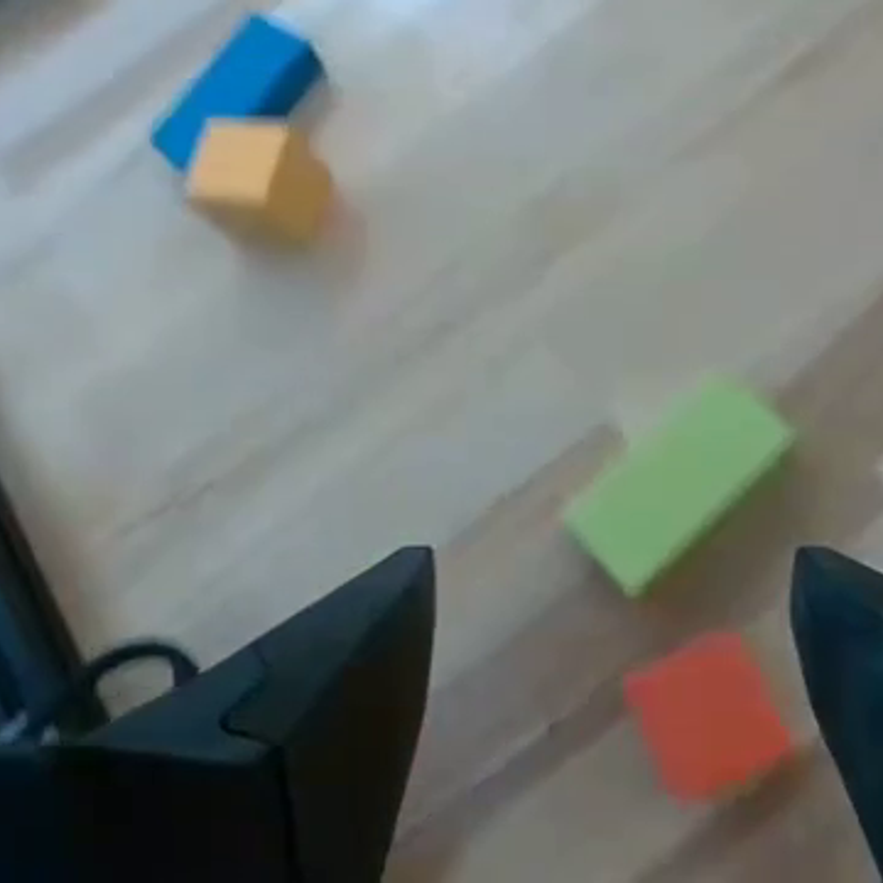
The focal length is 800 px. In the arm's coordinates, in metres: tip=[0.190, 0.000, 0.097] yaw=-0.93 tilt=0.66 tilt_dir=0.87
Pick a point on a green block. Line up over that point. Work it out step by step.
Green block: pixel (680, 481)
Where the gripper would land: (660, 634)
Gap right in the image ≈ 0.008 m
Gap up in the image ≈ 0.039 m
Image right, in the arm's axes = (cos(yaw), sin(yaw)) = (cos(-0.93), sin(-0.93)) = (0.598, -0.802)
Image up, in the arm's axes = (-sin(yaw), cos(yaw)) = (0.802, 0.598)
Move = gap right · image right + gap up · image up = 0.008 · (0.598, -0.802) + 0.039 · (0.802, 0.598) = (0.036, 0.017) m
New position = tip + move = (0.190, 0.000) + (0.036, 0.017) = (0.226, 0.017) m
Distance to move = √(0.036² + 0.017²) = 0.040 m
Lined up before the move (within 0.02 m)? 0.040 ≥ 0.02, so no
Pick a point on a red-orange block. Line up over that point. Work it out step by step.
Red-orange block: pixel (710, 714)
Where the gripper would land: (660, 634)
Gap right in the image ≈ 0.012 m
Gap up in the image ≈ -0.019 m
Image right, in the arm's axes = (cos(yaw), sin(yaw)) = (cos(-0.93), sin(-0.93)) = (0.598, -0.802)
Image up, in the arm's axes = (-sin(yaw), cos(yaw)) = (0.802, 0.598)
Move = gap right · image right + gap up · image up = 0.012 · (0.598, -0.802) + (-0.019) · (0.802, 0.598) = (-0.008, -0.021) m
New position = tip + move = (0.190, 0.000) + (-0.008, -0.021) = (0.182, -0.021) m
Distance to move = √((-0.008)² + (-0.021)²) = 0.022 m
Lined up before the move (within 0.02 m)? 0.022 ≥ 0.02, so no
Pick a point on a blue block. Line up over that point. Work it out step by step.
Blue block: pixel (239, 96)
Where the gripper would land: (660, 634)
Gap right in the image ≈ -0.135 m
Gap up in the image ≈ 0.180 m
Image right, in the arm's axes = (cos(yaw), sin(yaw)) = (cos(-0.93), sin(-0.93)) = (0.598, -0.802)
Image up, in the arm's axes = (-sin(yaw), cos(yaw)) = (0.802, 0.598)
Move = gap right · image right + gap up · image up = -0.135 · (0.598, -0.802) + 0.180 · (0.802, 0.598) = (0.064, 0.216) m
New position = tip + move = (0.190, 0.000) + (0.064, 0.216) = (0.254, 0.216) m
Distance to move = √(0.064² + 0.216²) = 0.225 m
Lined up before the move (within 0.02 m)? 0.225 ≥ 0.02, so no
